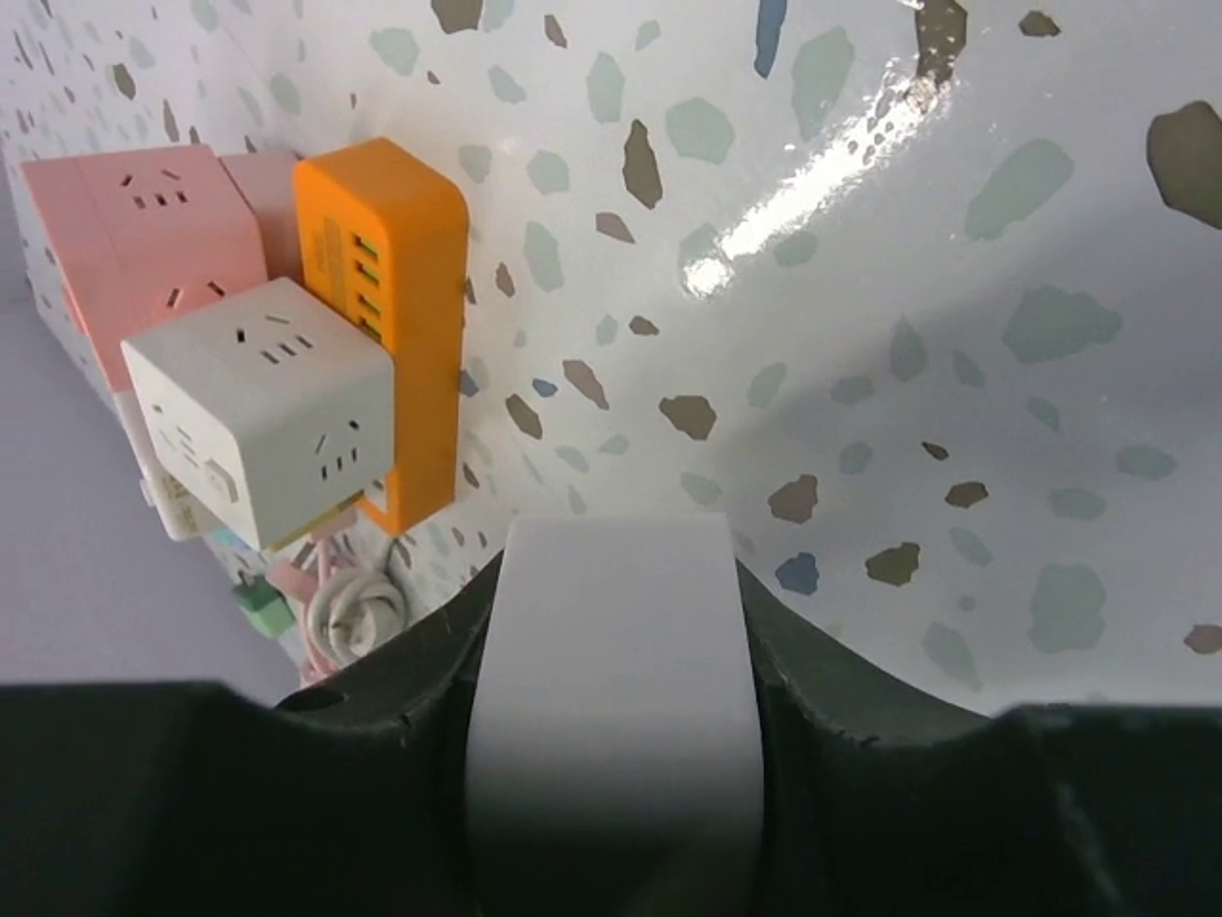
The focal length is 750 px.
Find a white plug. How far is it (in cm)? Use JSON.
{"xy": [264, 396], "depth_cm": 22.3}
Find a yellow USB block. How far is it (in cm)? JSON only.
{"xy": [384, 220], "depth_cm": 21.8}
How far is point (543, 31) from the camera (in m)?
0.184
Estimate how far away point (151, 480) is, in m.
0.302
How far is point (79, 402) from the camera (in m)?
0.762
